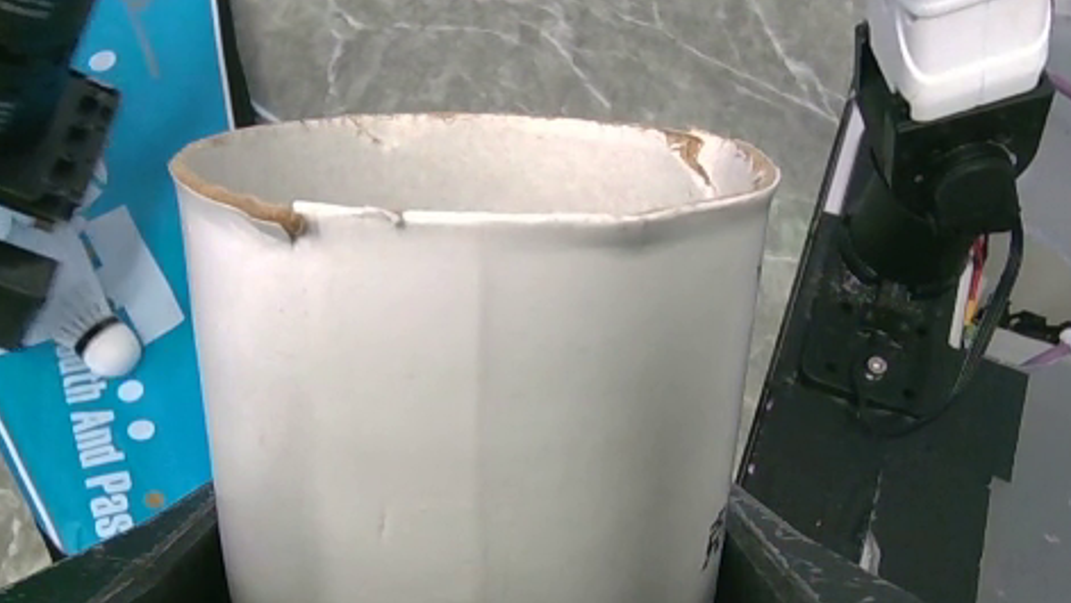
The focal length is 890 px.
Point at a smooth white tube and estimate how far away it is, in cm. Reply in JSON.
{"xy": [474, 321], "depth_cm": 7.5}
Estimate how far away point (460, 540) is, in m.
0.083
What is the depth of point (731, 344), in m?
0.091
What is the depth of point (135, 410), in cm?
42.8
